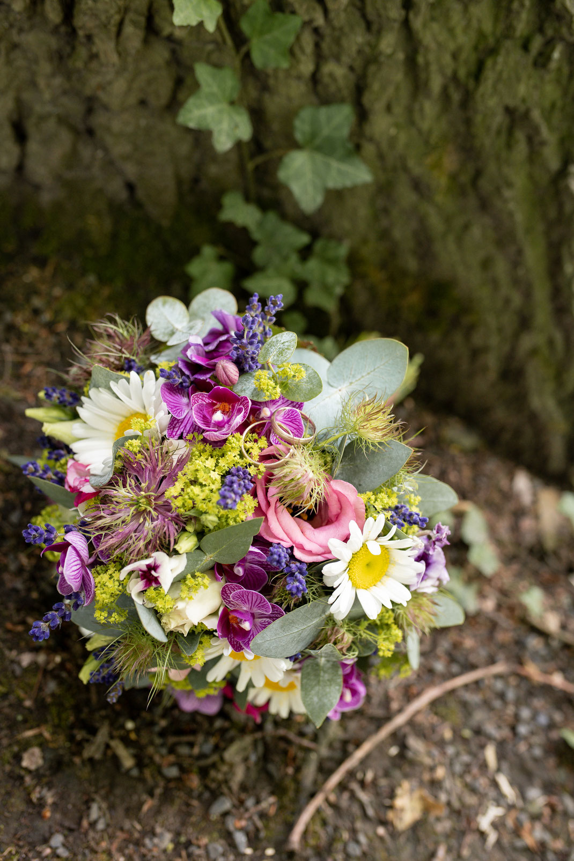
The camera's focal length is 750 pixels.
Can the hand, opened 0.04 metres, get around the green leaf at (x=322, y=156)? No.
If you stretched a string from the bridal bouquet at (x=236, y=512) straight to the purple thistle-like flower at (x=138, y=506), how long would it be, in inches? Around 2.0 inches.
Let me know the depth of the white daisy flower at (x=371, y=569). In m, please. Around 0.390 metres.
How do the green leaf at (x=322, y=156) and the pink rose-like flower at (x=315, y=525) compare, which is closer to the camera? The pink rose-like flower.
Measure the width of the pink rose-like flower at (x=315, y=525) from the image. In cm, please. Around 5.7 centimetres.
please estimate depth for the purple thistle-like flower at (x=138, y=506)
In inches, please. Around 14.9 inches.
